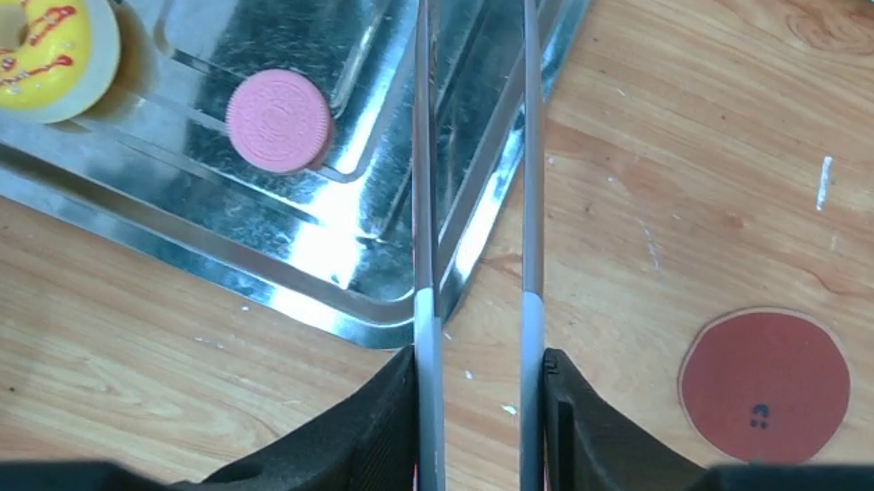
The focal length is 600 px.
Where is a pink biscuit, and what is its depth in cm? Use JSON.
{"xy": [279, 110], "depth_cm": 26.5}
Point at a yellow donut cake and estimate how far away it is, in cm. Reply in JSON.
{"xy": [21, 22], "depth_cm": 24.0}
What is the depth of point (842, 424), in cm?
29.9
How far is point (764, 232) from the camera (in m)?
0.29
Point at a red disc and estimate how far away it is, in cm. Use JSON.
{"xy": [763, 374], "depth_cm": 29.4}
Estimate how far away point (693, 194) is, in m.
0.29
